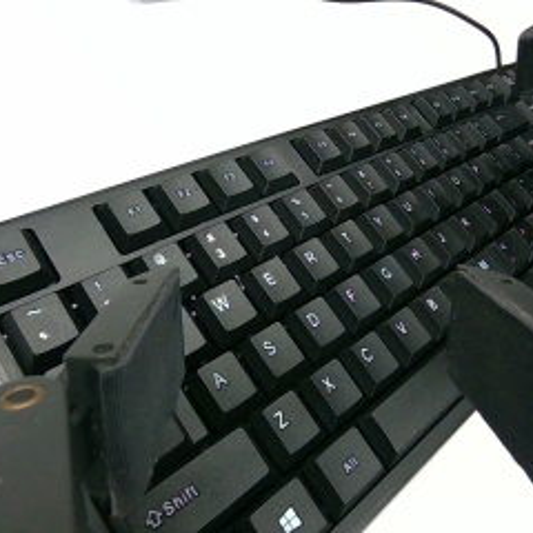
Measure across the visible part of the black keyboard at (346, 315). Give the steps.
Real size ≈ 13.6 cm
Endpoints: (289, 131), (399, 485)
Size in pixels = √((399 - 289)² + (485 - 131)²) = 371 px
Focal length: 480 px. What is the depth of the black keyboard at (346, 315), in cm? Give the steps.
Depth = focal length × real size / size in pixels = 480 × 13.6 / 371 = 17.6 cm
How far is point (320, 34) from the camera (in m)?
0.29
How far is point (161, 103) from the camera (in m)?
0.21
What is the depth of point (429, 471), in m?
0.16
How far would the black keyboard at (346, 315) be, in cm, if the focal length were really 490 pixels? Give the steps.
Depth = focal length × real size / size in pixels = 490 × 13.6 / 371 = 18.0 cm
